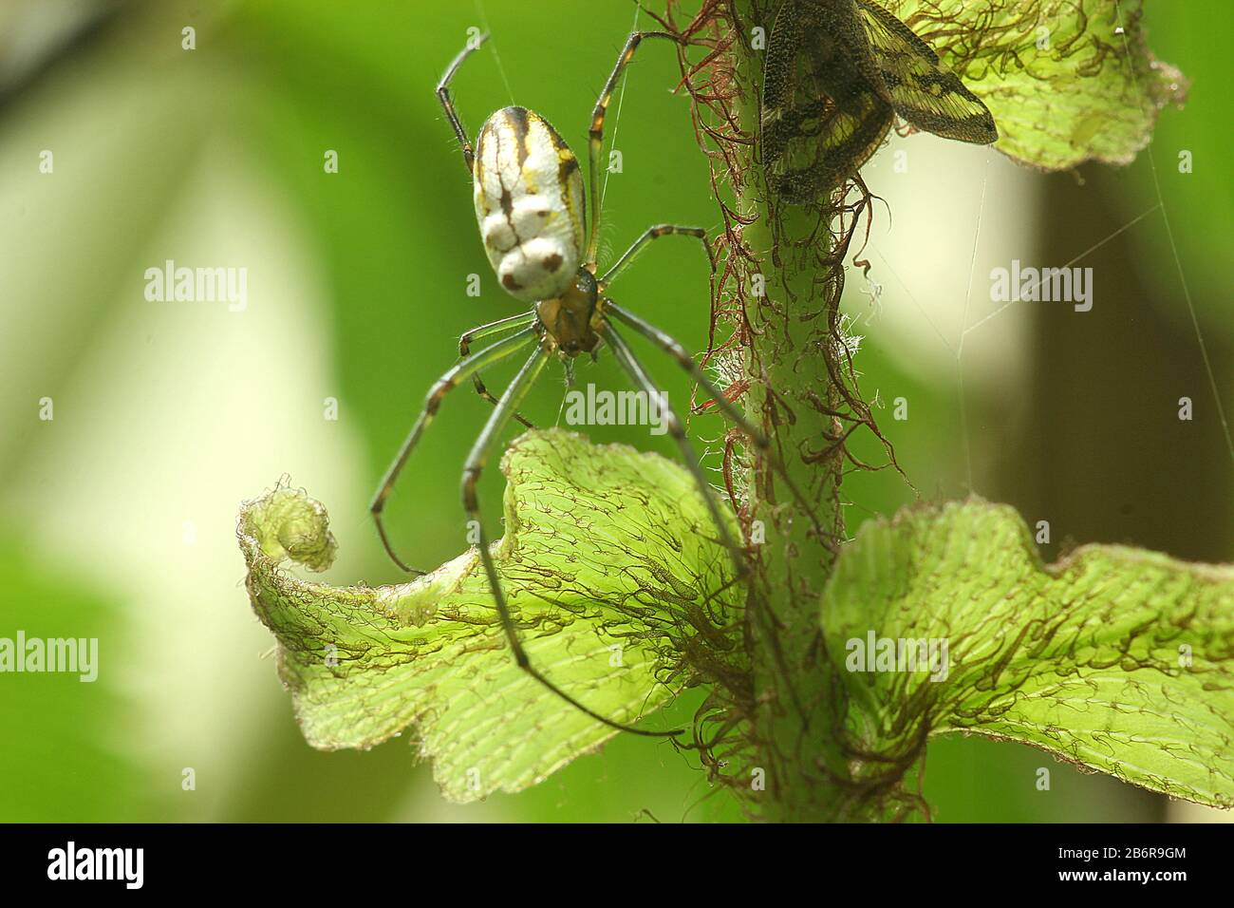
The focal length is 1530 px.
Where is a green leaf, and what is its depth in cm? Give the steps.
Position in the image: (449, 641)
Endpoints: (279, 668), (727, 571)
Size in pixels = √((727 − 279)² + (668 − 571)²) = 458 px
Real size ≈ 1.8 cm
Depth = focal length × real size / size in pixels = 1530 × 1.8 / 458 = 6.0 cm
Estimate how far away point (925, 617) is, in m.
0.053
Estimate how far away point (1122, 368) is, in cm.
8.9
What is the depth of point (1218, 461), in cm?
8.8
